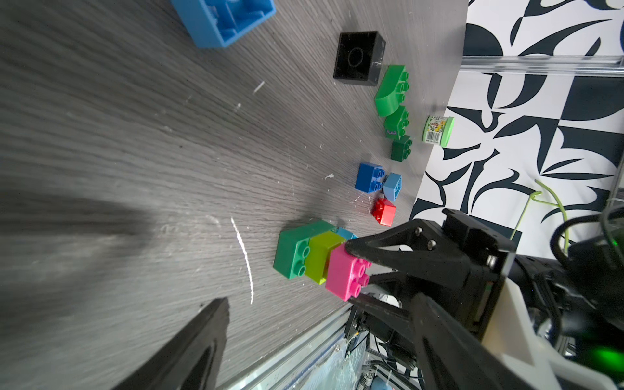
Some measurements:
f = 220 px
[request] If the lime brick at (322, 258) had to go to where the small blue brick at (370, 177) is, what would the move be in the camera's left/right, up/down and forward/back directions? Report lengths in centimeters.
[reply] Right by 5.9 cm, up by 6.4 cm, forward by 9.3 cm.
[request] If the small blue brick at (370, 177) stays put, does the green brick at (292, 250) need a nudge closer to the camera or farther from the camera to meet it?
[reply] Farther.
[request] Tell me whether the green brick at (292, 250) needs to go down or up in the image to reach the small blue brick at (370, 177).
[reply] Up.
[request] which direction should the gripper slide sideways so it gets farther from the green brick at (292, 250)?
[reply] Right.
